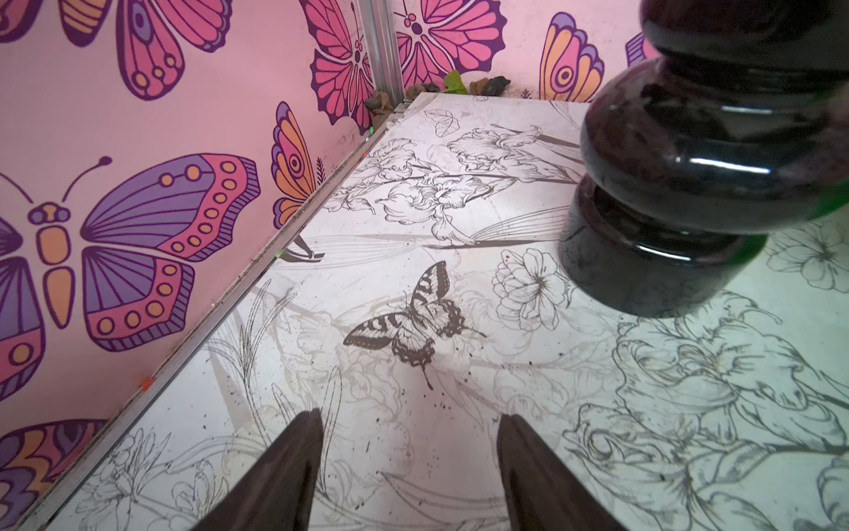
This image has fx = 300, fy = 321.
(1) In this camera frame, is the black vase above or below where the gripper is pointing, i.e. should it move up or down?
Solution: up
